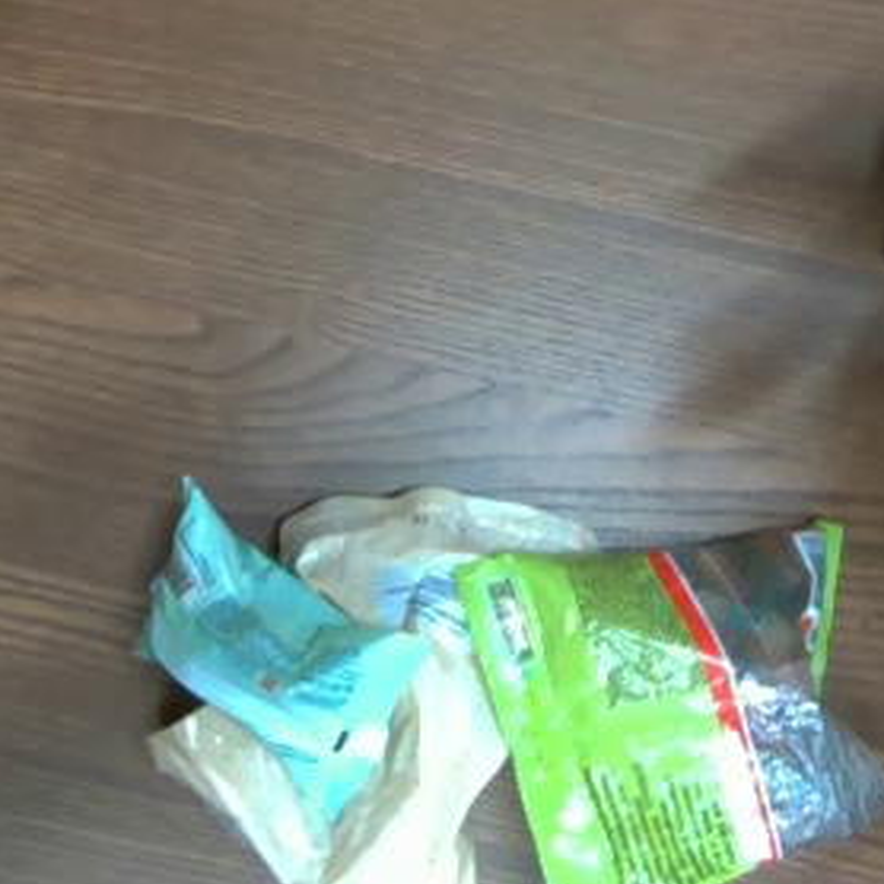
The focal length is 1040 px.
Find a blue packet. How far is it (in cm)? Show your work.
Pixel: (300, 669)
Edges: (155, 579), (384, 735)
Apparent size = √((384 - 155)² + (735 - 579)²) = 277 px
Real size ≈ 10.4 cm
Depth = focal length × real size / apparent size = 1040 × 10.4 / 277 = 39.0 cm
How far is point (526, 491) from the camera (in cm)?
46.0
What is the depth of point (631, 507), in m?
0.462
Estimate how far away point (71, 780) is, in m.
0.428
